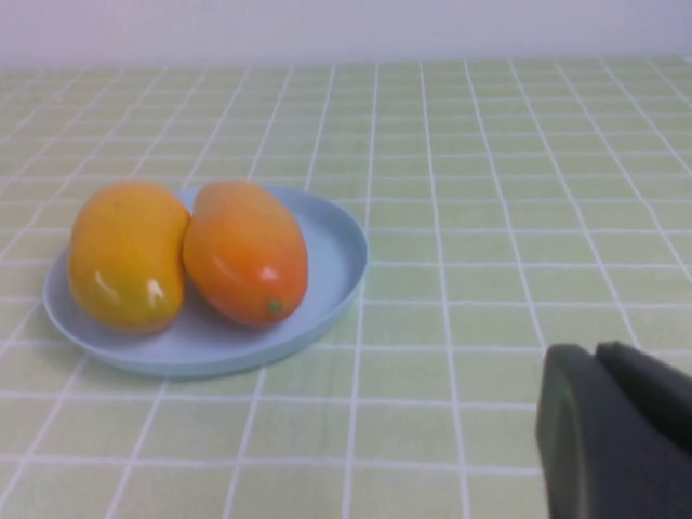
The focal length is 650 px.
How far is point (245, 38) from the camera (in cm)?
73.7
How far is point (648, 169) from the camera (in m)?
0.535
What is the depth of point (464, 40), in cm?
73.6
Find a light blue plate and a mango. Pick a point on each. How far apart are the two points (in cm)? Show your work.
Light blue plate: pixel (202, 345), depth ≈ 37.3 cm
Mango: pixel (125, 270), depth ≈ 34.6 cm
Difference in the image plane ≈ 5.4 cm
Depth difference = 37.3 - 34.6 = 2.7 cm
Distance = √(difference in the image plane² + depth difference²) = √(5.4² + 2.7²) = 6.0 cm
